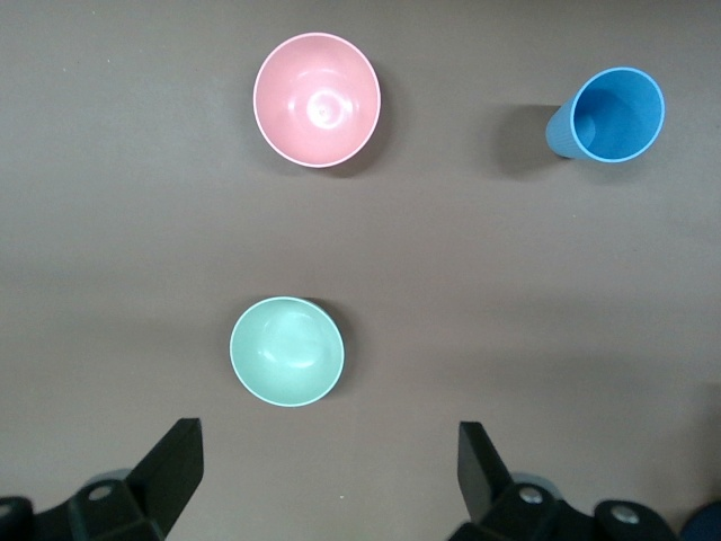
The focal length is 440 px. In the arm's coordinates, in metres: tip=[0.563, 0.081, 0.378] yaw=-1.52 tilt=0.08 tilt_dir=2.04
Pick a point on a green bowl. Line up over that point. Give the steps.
Green bowl: at (286, 344)
Going straight down, the gripper lands at: (373, 275)
Offset right in the picture ~ -0.113 m
Offset up in the picture ~ -0.089 m
Picture right, in the arm's axes = (cos(yaw), sin(yaw)) = (cos(-1.52), sin(-1.52)) = (0.051, -0.999)
Picture up, in the arm's axes = (-sin(yaw), cos(yaw)) = (0.999, 0.051)
Move = offset right * picture right + offset up * picture up = -0.113 * (0.051, -0.999) + (-0.089) * (0.999, 0.051) = (-0.095, 0.108) m
Goal = tip + move = (0.563, 0.081) + (-0.095, 0.108) = (0.468, 0.189) m
Distance to move = sqrt((-0.095)**2 + 0.108**2) = 0.144 m
Lined up before moving (within 0.02 m)? 0.144 >= 0.02, so no
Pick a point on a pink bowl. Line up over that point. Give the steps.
Pink bowl: at (317, 92)
Going straight down, the gripper lands at: (373, 275)
Offset right in the picture ~ -0.061 m
Offset up in the picture ~ 0.212 m
Picture right, in the arm's axes = (cos(yaw), sin(yaw)) = (cos(-1.52), sin(-1.52)) = (0.051, -0.999)
Picture up, in the arm's axes = (-sin(yaw), cos(yaw)) = (0.999, 0.051)
Move = offset right * picture right + offset up * picture up = -0.061 * (0.051, -0.999) + 0.212 * (0.999, 0.051) = (0.209, 0.072) m
Goal = tip + move = (0.563, 0.081) + (0.209, 0.072) = (0.772, 0.153) m
Distance to move = sqrt(0.209**2 + 0.072**2) = 0.221 m
Lined up before moving (within 0.02 m)? 0.221 >= 0.02, so no
